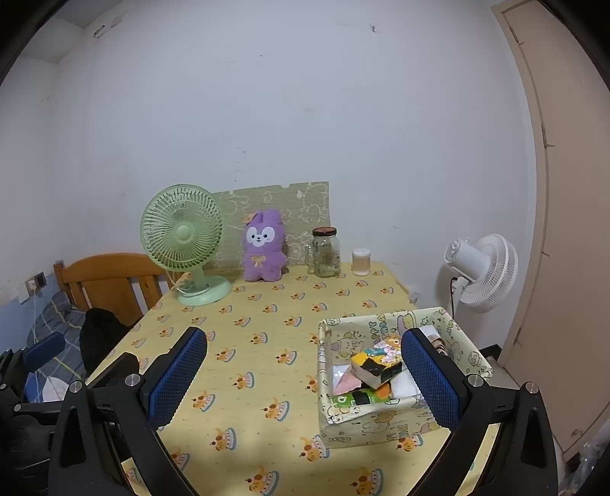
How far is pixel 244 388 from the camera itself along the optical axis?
1.082ft

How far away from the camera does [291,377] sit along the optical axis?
0.35 m

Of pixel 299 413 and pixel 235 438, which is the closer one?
pixel 235 438

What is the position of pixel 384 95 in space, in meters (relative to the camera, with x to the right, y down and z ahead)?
(0.276, -0.570, 0.620)

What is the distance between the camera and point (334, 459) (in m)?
0.20

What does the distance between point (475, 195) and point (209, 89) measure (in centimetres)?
107.6

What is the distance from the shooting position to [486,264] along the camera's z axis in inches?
24.36

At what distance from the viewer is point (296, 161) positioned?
28.00 inches

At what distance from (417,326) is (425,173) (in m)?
0.63

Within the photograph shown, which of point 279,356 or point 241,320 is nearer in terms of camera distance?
point 279,356

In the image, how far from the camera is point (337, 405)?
0.24 meters

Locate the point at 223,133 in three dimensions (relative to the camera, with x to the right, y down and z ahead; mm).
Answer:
(-265, -430, 668)

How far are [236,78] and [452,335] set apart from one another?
910mm

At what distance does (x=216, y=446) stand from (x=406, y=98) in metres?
1.02

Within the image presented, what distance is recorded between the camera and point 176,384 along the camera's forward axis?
74 millimetres

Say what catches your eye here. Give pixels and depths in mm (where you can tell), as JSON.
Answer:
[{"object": "worktop", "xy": [267, 343], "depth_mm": 436}, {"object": "glass jar", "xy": [326, 252]}, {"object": "green desk fan", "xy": [182, 239], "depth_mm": 497}]

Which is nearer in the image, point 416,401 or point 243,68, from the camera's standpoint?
point 416,401

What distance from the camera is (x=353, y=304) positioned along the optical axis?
549 mm
